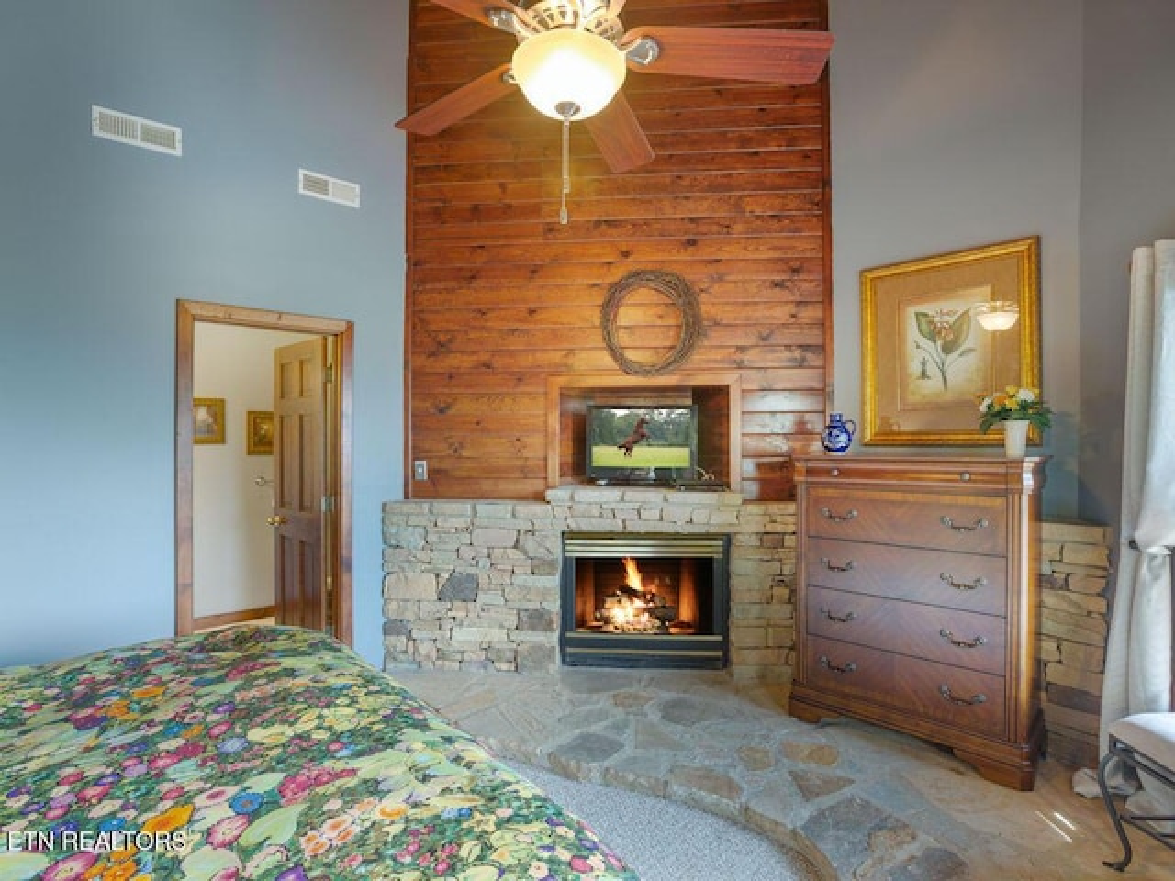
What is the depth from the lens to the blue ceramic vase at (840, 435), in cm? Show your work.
Edges: (838, 412), (838, 454)
Real size parallel to the image plane ≈ 20.1 cm
Apparent size = 454 - 412 = 42 px
Focal length ≈ 600 px
Distance = focal length * real size / apparent size = 600 * 20.1 / 42 = 287.1 cm
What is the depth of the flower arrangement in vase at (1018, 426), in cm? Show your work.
Edges: (978, 422), (1050, 422)
Real size parallel to the image plane ≈ 28.7 cm
Apparent size = 1050 - 978 = 72 px
Distance = focal length * real size / apparent size = 600 * 28.7 / 72 = 239.2 cm
